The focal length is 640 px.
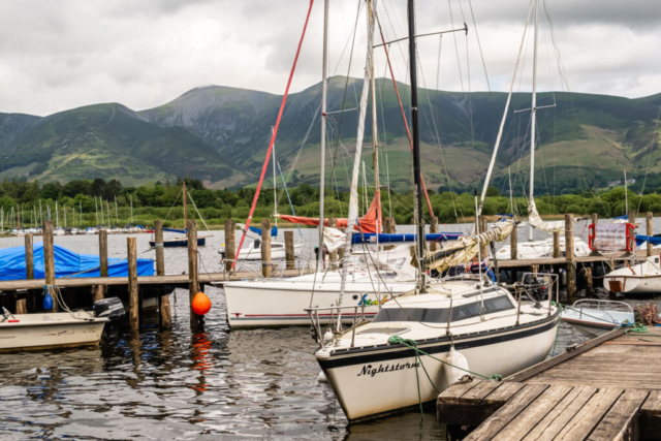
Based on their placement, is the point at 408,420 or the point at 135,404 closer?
the point at 408,420

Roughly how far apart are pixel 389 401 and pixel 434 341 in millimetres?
1477

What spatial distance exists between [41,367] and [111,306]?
3.83m

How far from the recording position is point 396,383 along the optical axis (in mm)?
12336

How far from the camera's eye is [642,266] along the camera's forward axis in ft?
103

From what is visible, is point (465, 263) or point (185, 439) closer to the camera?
point (185, 439)

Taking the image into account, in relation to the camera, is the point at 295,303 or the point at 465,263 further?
the point at 295,303

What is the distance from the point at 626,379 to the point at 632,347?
3.25 m

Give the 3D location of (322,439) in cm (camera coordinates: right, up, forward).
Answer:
(-15, -422, 1234)

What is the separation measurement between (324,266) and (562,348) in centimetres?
929

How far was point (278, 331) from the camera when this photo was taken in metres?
22.9

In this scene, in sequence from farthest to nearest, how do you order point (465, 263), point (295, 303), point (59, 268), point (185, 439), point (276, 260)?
point (276, 260), point (59, 268), point (295, 303), point (465, 263), point (185, 439)

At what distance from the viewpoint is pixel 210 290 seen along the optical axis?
3772 centimetres

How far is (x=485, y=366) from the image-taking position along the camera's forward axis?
13.7 meters

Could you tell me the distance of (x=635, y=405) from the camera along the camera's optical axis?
324 inches

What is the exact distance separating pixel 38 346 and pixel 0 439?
852 cm

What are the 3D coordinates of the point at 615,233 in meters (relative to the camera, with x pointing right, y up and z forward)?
(13.96, -0.66, 31.44)

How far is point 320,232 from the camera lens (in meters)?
22.6

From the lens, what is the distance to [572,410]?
816 centimetres

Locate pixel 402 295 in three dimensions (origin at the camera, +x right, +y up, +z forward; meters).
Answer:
(1.72, -1.80, 15.34)

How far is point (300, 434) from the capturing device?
12.7 m

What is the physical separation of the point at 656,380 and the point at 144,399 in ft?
36.3

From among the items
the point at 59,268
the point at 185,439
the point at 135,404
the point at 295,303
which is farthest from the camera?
the point at 59,268
